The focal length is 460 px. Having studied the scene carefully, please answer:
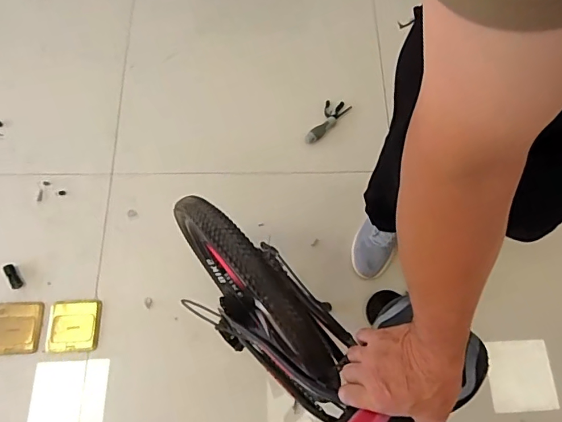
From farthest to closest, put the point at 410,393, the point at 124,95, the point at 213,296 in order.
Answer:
the point at 124,95
the point at 213,296
the point at 410,393

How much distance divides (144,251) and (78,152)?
0.38m

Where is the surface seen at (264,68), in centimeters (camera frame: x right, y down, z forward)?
(-5.2, -46.8, 150.1)

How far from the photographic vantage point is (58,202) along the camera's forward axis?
4.201 ft

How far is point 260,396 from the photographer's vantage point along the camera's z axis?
1.16 meters

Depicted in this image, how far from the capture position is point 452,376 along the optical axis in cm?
44.5

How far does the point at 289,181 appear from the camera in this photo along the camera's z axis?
1305 mm

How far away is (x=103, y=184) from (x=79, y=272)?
0.25 meters

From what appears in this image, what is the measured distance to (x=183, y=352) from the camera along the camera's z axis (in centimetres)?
118.5

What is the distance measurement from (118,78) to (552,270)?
1.53m

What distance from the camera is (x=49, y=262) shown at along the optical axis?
1214 millimetres

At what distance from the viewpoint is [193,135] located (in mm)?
1400

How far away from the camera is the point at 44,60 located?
1491 millimetres

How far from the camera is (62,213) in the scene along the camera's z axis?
4.146ft

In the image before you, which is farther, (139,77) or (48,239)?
(139,77)

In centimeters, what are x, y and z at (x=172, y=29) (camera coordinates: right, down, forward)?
(-35.7, -60.2, 153.4)

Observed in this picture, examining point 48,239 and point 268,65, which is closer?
point 48,239

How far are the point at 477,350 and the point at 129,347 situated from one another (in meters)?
0.90

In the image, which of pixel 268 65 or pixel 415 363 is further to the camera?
pixel 268 65

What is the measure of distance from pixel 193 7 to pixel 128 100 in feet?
1.36

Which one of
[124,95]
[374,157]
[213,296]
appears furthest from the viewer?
[124,95]

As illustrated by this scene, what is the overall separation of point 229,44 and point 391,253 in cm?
89.4

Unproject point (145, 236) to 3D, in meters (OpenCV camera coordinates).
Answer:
(-0.366, 0.068, 1.265)
